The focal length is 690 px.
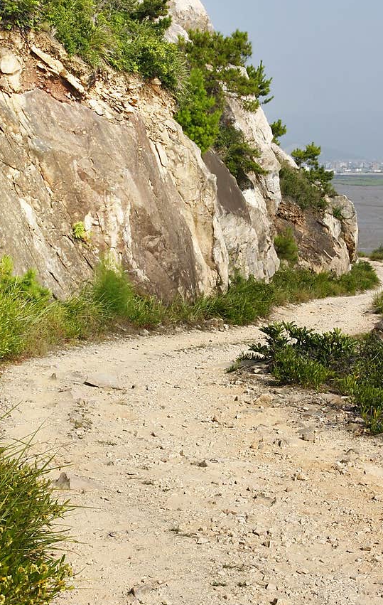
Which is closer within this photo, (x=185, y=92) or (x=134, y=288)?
(x=134, y=288)

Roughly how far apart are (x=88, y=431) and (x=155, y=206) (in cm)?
830

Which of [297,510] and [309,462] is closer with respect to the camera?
[297,510]

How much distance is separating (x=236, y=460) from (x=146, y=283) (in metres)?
7.62

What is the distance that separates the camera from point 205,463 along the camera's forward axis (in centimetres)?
637

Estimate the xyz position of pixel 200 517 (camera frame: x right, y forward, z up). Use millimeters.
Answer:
(70, 5249, -1652)

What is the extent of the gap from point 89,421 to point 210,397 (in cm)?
190

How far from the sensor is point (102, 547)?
15.0 feet

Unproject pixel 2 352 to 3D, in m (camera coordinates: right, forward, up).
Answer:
(-2.42, 8.69, -0.65)

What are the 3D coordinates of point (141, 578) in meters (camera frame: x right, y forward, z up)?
(-0.31, 4.23, -1.72)

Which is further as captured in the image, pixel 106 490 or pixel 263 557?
pixel 106 490

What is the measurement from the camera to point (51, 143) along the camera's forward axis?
41.6 feet

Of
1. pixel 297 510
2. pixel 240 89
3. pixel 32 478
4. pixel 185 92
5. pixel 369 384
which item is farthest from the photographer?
pixel 240 89

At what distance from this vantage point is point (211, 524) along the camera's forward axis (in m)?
5.13

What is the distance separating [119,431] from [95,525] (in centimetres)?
222

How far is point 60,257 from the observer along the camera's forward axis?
40.2 feet

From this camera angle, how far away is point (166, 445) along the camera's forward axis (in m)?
6.83

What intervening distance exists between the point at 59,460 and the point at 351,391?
371 centimetres

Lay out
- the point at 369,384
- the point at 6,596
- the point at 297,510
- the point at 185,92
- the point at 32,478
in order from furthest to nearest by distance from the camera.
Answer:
1. the point at 185,92
2. the point at 369,384
3. the point at 297,510
4. the point at 32,478
5. the point at 6,596

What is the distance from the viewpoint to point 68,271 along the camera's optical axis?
12299mm

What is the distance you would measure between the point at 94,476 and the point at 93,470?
0.49 ft

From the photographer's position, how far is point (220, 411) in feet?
26.3

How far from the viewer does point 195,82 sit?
55.7 ft
